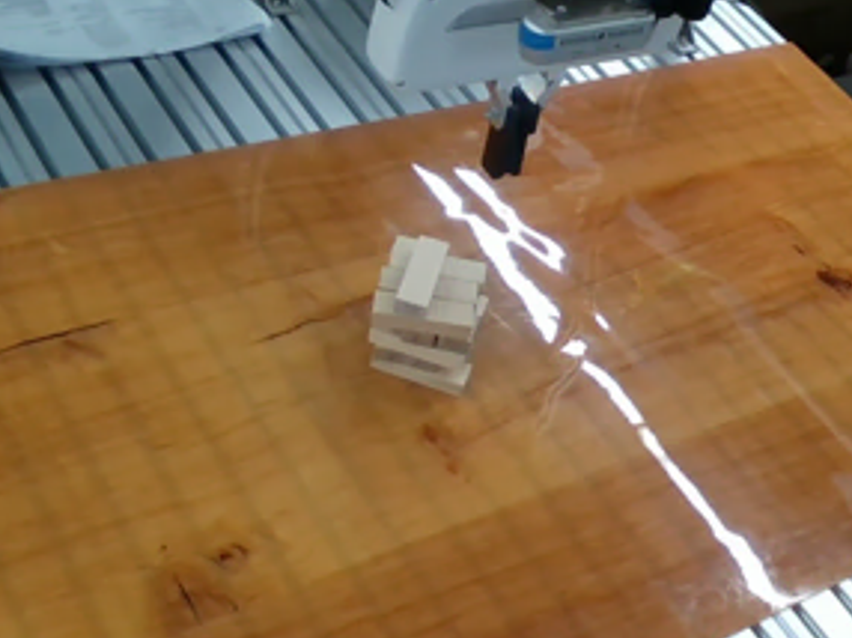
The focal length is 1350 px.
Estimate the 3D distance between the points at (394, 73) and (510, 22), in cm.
7.4
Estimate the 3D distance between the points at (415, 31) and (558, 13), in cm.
9.5
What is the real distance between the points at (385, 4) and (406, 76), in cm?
4.1
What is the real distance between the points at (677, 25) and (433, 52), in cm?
17.0
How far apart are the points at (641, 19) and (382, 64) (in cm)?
16.7
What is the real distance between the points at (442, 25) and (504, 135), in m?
0.12
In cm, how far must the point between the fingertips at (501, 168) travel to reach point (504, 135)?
3.8
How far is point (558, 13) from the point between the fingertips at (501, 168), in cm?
12.8
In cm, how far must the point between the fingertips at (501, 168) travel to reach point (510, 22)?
13.0
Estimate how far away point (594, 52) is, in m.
0.82
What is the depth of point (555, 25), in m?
0.79
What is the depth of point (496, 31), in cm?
76.5
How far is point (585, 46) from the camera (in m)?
0.81
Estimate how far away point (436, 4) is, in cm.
72.7
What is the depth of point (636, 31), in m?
0.83
